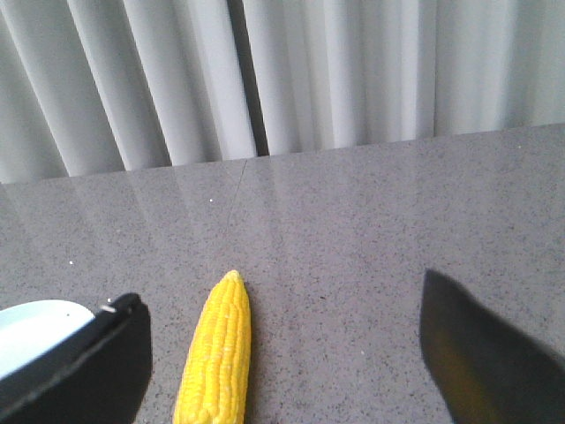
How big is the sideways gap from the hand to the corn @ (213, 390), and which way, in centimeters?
5.0 to the left
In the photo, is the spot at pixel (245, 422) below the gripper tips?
yes
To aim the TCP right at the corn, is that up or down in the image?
down
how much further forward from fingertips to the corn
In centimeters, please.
13.7
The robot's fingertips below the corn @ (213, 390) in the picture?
no
